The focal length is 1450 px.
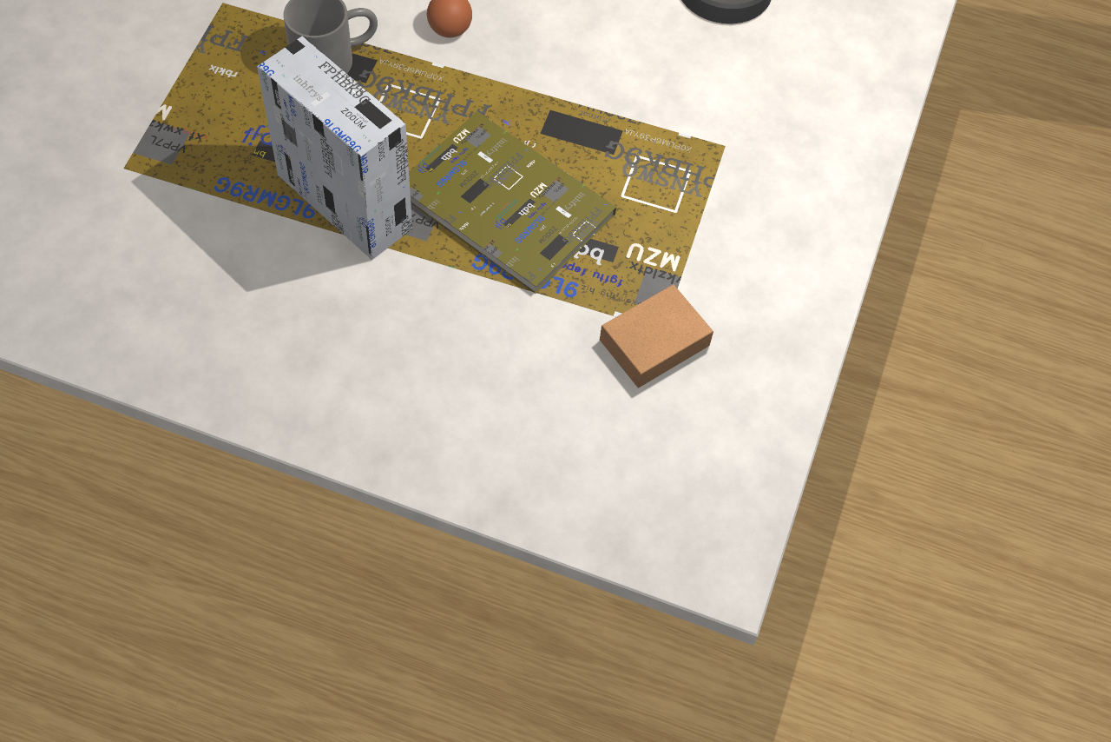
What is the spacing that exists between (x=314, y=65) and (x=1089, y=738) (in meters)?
1.55

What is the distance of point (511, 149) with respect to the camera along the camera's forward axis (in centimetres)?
171.7

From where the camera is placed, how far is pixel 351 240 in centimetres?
165.4

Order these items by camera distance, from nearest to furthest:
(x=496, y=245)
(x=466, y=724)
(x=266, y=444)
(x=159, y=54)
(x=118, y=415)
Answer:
(x=266, y=444) < (x=496, y=245) < (x=159, y=54) < (x=466, y=724) < (x=118, y=415)

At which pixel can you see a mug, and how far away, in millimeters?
[326,22], 1778 millimeters

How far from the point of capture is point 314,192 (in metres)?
1.65

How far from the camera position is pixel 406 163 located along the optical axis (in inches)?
61.49

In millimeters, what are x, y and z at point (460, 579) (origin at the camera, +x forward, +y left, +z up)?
(2291, 151, -329)

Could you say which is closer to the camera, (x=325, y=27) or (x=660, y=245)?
(x=660, y=245)

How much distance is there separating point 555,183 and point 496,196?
0.236ft

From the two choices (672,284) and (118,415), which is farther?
(118,415)

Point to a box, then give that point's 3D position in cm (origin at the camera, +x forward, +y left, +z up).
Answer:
(655, 335), at (157.9, -10.9, 3.8)

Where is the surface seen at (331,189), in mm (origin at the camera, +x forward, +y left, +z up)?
(1600, 247, 200)

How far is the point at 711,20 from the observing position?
72.72 inches

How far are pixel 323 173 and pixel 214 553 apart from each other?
91.2 cm

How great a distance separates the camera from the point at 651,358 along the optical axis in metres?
1.56

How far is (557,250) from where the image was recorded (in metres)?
1.65

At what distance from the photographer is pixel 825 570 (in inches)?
91.71

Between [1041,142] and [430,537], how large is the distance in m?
1.42
